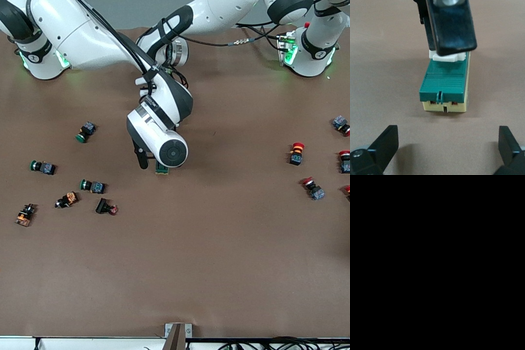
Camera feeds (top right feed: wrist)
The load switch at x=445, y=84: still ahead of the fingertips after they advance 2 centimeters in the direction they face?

No.

